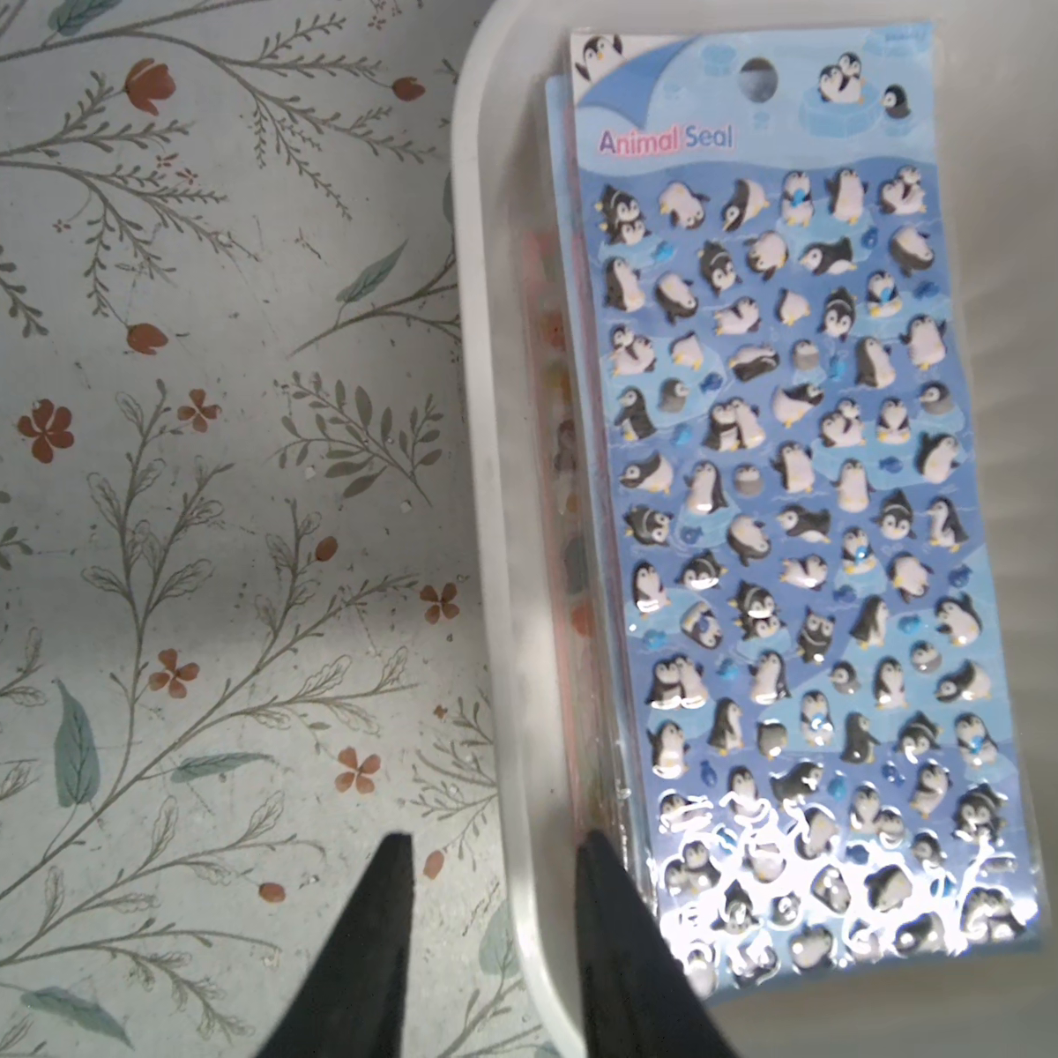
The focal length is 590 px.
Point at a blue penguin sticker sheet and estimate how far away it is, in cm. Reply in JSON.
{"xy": [793, 560], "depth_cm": 14.3}
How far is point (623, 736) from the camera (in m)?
0.14
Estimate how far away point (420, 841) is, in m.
0.18
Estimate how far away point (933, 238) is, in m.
0.15
